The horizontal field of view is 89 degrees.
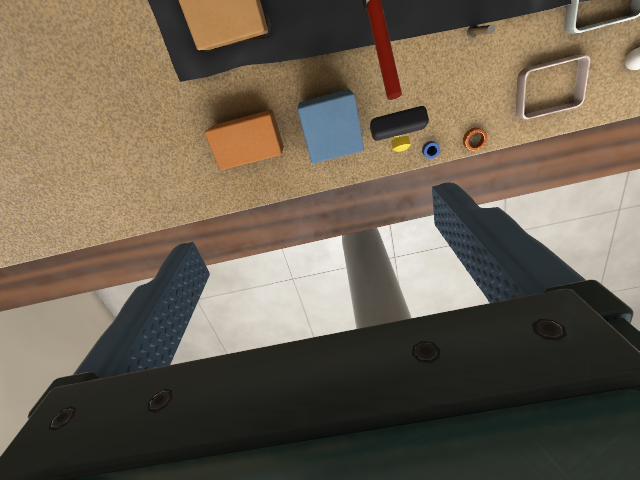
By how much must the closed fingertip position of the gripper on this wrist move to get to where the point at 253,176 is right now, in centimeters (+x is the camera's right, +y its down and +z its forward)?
(-10.9, -10.4, 39.8)

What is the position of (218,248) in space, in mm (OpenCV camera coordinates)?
(-196, 16, 629)

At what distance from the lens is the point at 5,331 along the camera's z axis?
116.5 cm

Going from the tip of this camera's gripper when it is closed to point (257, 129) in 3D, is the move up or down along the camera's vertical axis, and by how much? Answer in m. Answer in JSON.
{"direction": "up", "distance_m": 0.155}

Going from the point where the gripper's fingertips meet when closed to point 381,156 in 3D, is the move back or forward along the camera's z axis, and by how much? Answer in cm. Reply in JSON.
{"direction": "forward", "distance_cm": 38.6}

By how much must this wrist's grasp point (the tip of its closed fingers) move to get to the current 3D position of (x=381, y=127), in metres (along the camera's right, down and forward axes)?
(0.067, -0.114, 0.189)

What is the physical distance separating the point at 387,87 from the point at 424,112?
0.151 ft

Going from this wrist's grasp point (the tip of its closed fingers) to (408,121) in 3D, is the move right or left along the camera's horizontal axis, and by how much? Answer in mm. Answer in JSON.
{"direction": "right", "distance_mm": 95}

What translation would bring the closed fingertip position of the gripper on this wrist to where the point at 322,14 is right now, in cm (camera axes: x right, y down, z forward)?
(0.6, -29.7, 28.2)

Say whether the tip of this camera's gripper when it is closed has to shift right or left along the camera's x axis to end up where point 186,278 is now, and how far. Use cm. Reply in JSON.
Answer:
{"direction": "left", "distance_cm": 5.3}

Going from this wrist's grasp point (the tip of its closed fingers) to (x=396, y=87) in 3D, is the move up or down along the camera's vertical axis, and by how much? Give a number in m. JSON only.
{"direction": "up", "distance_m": 0.152}

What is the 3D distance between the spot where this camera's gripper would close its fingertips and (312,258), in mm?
1381

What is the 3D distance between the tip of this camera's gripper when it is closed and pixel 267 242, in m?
0.482

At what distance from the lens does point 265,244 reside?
24.68 inches

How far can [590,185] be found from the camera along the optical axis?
138.1 cm

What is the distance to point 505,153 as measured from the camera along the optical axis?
55.0 centimetres

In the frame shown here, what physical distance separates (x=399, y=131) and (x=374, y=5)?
129mm

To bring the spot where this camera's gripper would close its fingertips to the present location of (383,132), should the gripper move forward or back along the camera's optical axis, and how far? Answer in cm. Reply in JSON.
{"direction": "forward", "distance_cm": 18.9}

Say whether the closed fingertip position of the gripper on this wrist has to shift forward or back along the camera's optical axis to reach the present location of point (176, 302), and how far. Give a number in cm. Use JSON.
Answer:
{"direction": "back", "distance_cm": 2.6}
